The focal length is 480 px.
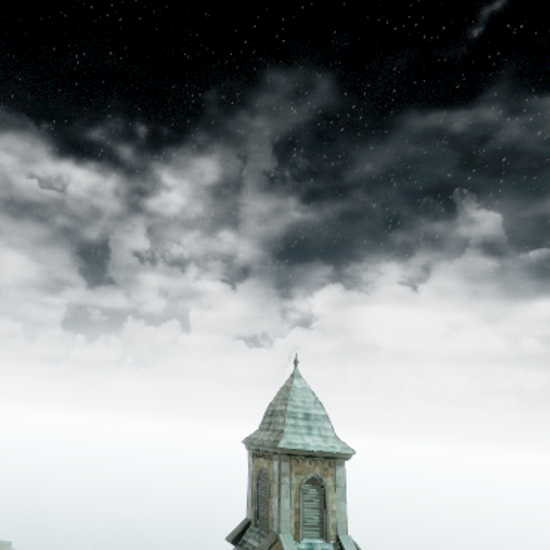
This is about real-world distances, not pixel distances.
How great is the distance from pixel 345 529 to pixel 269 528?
4.87 meters

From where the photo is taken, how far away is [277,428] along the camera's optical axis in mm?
33942

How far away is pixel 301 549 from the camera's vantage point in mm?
30579

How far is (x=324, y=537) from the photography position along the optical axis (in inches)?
1256

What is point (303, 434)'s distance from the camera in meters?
33.4

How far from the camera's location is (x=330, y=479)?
33135 millimetres

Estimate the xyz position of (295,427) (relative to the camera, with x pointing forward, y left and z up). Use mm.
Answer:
(33468, -897, -11041)

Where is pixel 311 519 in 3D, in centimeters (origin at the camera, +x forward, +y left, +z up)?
(3181, -183, -1615)

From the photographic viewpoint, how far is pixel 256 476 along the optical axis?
34189mm

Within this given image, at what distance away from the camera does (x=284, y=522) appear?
30.9 meters

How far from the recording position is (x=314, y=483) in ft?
107

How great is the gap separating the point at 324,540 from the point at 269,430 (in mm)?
7179

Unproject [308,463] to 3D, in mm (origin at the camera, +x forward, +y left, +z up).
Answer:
(32706, -1721, -13026)

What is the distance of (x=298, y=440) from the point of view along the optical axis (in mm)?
32721
